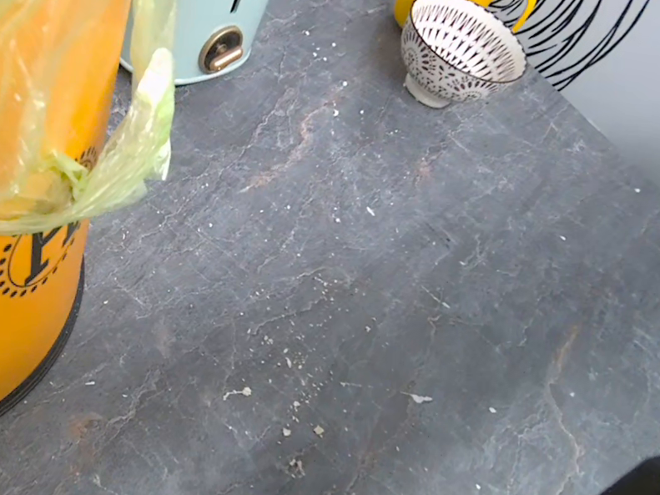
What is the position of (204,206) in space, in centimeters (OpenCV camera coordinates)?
(-9.5, -2.9, 41.9)

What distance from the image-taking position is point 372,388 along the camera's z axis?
403mm

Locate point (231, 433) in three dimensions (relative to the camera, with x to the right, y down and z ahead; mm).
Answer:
(-59, 105, 334)

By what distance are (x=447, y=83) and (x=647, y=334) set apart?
25.3 cm

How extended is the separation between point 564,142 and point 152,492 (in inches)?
21.66

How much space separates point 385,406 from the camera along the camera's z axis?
15.77 inches

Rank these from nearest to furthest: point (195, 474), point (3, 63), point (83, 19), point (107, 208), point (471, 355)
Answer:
point (3, 63) → point (83, 19) → point (107, 208) → point (195, 474) → point (471, 355)

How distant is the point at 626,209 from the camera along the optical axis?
66.0 cm

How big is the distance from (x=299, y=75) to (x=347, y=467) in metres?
0.34

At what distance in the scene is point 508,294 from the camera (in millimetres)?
518

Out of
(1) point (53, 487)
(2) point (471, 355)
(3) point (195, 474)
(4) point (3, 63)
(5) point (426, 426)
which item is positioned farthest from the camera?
(2) point (471, 355)

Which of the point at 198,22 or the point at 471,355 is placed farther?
the point at 471,355

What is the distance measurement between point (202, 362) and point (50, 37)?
261mm

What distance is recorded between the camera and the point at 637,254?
2.056ft

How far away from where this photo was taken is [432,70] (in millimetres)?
563

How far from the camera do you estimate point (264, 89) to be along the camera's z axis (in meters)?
0.52

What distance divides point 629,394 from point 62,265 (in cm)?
44.9

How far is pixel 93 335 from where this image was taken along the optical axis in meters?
0.32

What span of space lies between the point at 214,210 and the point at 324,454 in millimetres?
179

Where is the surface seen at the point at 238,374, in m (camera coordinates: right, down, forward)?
(-0.059, 0.076, 0.358)

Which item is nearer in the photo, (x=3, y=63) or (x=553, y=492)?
(x=3, y=63)

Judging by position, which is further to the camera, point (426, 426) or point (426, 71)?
point (426, 71)

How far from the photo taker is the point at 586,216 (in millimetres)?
627
